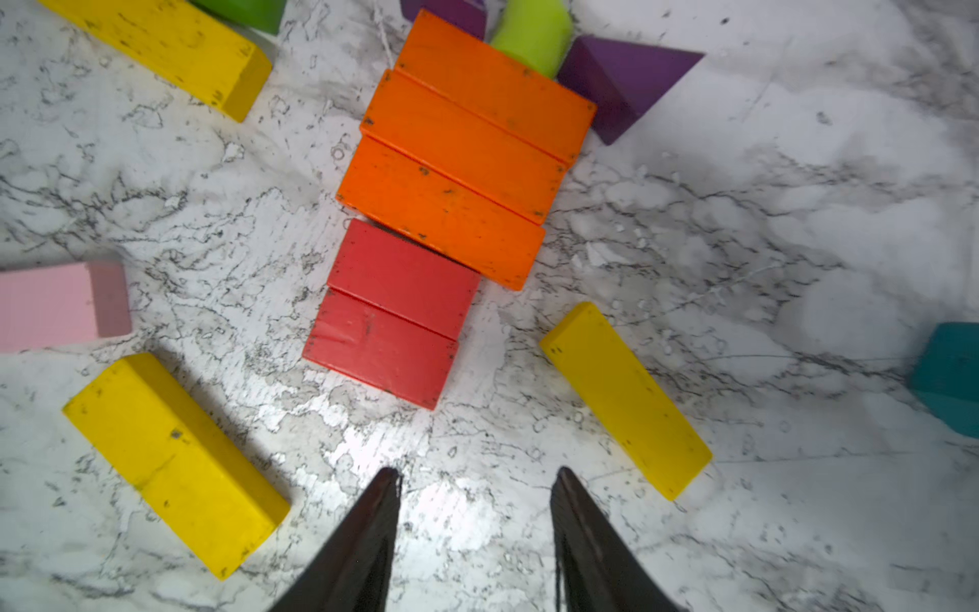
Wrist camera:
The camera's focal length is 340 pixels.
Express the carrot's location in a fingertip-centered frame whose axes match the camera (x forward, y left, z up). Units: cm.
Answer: (5.6, 1.3, 9.0)
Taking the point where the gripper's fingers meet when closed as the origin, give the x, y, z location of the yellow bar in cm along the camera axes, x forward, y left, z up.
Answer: (6.1, -6.6, 0.8)
